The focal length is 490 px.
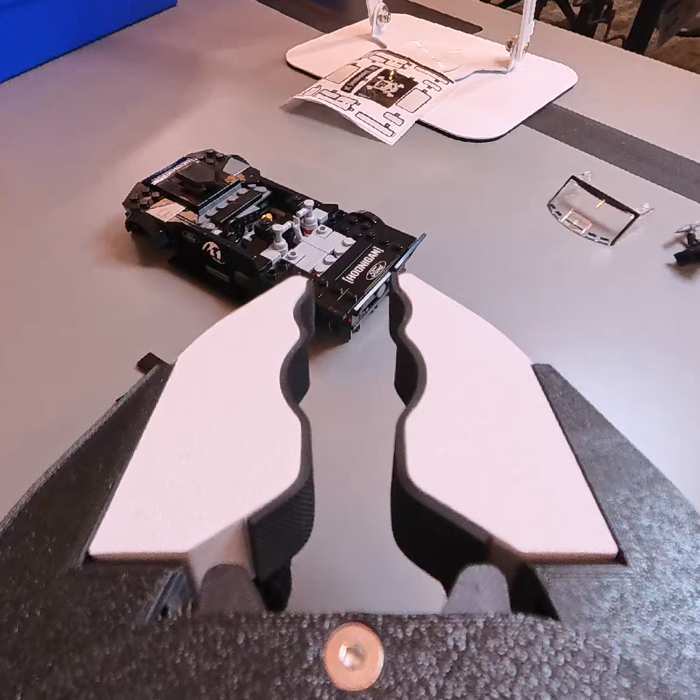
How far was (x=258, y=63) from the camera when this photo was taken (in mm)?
427

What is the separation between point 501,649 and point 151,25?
60.2cm

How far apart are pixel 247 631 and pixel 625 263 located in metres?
0.28

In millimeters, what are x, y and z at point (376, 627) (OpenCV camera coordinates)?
(3, 29, 54)

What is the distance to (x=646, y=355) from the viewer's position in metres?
0.23

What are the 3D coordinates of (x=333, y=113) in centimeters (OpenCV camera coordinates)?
(-1.2, -18.8, 37.3)

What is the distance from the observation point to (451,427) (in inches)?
3.24

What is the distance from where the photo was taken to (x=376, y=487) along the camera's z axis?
0.639ft

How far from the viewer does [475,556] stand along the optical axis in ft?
0.22

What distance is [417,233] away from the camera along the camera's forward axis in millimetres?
287

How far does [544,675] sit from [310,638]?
23mm

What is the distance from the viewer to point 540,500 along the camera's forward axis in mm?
71

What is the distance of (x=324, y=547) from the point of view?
182 millimetres

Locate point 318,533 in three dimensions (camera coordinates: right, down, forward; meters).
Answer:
(-0.011, 0.066, 0.184)

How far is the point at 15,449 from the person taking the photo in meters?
0.20
